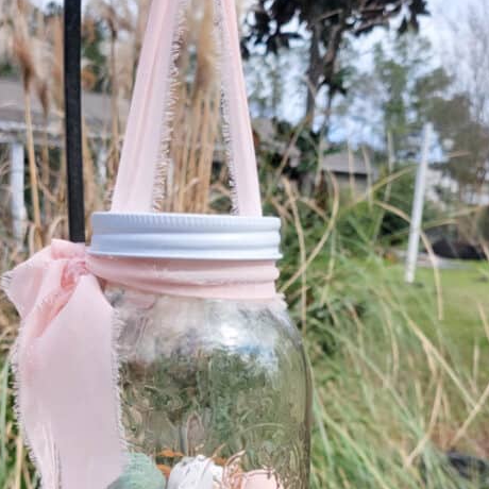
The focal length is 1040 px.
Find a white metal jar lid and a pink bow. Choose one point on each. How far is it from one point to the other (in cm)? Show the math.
White metal jar lid: pixel (185, 236), depth ~ 37.0 cm
Pink bow: pixel (65, 392), depth ~ 38.2 cm
Difference in the image plane ~ 7.1 cm
Depth difference = 38.2 - 37.0 = 1.2 cm
Straight-line distance = sqrt(difference in the image plane**2 + depth difference**2) = sqrt(7.1**2 + 1.2**2) = 7.2 cm
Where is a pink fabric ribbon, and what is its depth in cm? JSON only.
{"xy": [74, 276], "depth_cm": 39.8}
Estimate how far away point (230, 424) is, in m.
0.484
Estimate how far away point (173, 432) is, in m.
0.472
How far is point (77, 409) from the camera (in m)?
0.382
